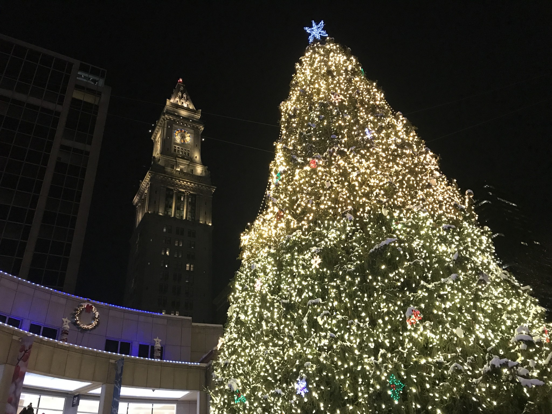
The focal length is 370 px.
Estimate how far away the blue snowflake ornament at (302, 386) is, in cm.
786.7
